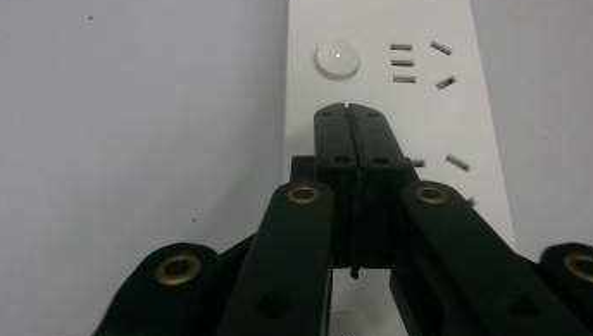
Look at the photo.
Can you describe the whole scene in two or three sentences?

A black gripper with closed fingers and brass-coloured rings at its joints reaches in from the bottom of the view. Beneath it lies a white power strip with a round button and groups of socket slots. The surface around it is plain and pale, with a few tiny dark specks.

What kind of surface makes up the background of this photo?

It is a plain, smooth, whitish surface.

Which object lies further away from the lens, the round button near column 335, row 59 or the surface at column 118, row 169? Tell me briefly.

The surface at column 118, row 169, I'd say.

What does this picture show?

It shows a black robotic gripper held over a white power strip.

